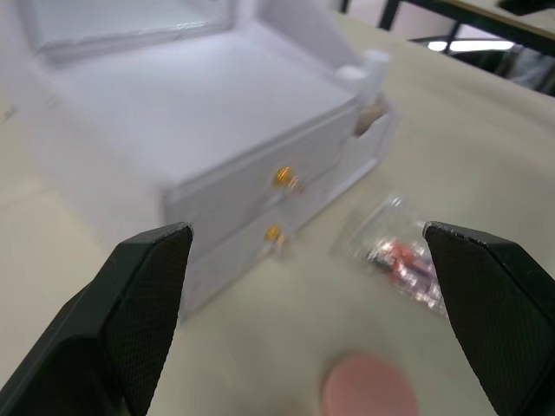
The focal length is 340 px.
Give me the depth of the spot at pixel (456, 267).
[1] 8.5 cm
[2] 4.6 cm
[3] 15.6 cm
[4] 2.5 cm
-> 1
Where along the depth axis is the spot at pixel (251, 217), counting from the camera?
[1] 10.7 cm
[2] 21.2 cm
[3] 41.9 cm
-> 2
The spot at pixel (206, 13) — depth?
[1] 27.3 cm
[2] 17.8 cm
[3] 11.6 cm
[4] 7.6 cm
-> 1
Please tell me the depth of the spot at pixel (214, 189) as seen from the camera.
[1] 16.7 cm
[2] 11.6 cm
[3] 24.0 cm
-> 1
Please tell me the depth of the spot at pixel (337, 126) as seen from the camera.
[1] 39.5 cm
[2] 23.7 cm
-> 2
